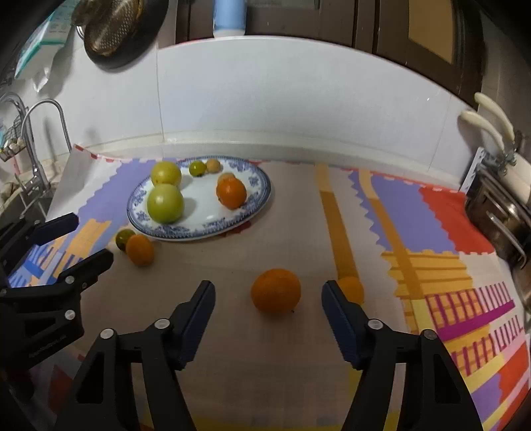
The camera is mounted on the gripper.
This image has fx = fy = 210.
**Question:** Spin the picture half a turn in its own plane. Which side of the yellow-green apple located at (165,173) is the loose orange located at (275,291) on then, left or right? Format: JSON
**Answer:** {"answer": "left"}

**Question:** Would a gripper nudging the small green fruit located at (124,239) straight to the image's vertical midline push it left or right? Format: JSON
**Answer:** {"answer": "right"}

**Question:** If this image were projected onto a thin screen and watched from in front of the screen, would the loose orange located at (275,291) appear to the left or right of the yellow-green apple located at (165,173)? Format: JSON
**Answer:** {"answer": "right"}

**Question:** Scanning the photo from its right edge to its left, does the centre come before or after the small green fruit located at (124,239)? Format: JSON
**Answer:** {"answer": "before"}

